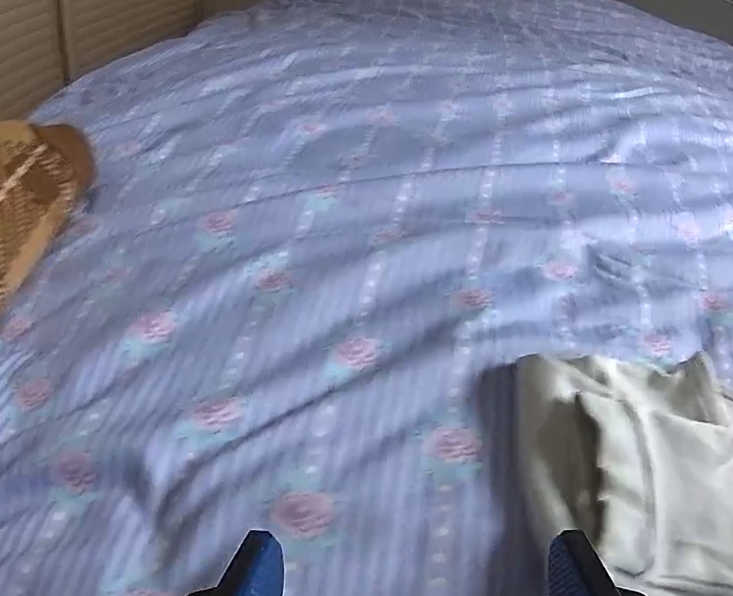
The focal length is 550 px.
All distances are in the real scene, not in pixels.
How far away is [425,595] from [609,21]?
137.2 centimetres

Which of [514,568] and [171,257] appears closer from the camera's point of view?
[514,568]

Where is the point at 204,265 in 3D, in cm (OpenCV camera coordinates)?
(-9.0, -2.0, 29.5)

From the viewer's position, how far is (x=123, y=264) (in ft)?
0.99

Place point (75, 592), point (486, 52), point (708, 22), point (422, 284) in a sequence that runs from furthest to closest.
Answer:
1. point (708, 22)
2. point (486, 52)
3. point (422, 284)
4. point (75, 592)

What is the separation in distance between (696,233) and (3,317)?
46.7 centimetres

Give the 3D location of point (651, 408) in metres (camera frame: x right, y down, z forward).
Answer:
(0.131, 0.047, 0.223)

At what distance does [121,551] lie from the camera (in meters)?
0.17

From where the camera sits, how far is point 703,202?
1.290 ft

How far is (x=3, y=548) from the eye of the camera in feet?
0.54

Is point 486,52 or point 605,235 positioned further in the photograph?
point 486,52

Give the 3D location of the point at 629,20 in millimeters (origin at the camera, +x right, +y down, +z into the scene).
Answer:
(640, -749, 1166)

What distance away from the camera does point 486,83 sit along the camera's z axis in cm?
58.1

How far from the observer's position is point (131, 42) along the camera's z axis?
156.4 cm

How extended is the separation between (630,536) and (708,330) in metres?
0.17

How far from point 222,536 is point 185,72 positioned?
593 millimetres

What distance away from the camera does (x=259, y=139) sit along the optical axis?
0.43 metres

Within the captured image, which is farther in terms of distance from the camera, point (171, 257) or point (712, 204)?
point (712, 204)

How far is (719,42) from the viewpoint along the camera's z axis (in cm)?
125.9

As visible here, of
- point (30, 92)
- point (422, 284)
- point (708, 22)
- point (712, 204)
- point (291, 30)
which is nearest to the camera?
point (422, 284)

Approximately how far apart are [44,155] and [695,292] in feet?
1.41

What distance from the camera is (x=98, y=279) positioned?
29.3cm

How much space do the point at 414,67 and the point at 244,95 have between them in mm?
211
